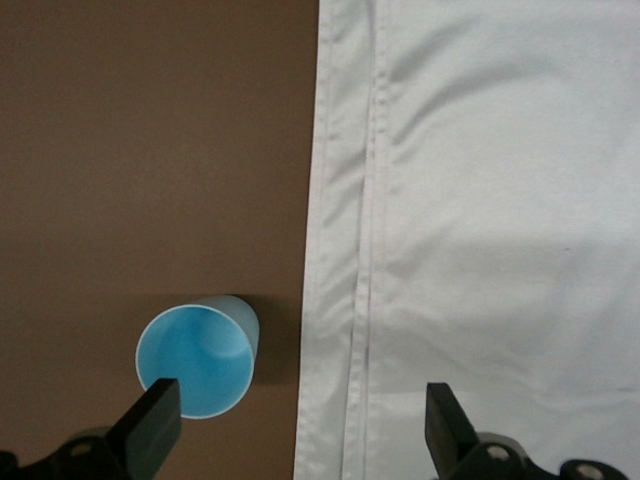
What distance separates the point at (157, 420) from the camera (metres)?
0.132 metres
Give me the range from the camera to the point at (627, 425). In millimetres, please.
347 millimetres
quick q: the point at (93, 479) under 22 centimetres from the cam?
yes
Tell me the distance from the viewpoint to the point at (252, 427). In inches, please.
14.0 inches
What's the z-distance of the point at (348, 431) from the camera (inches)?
13.8 inches
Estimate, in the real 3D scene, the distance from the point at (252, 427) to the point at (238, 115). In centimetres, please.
26.1 centimetres
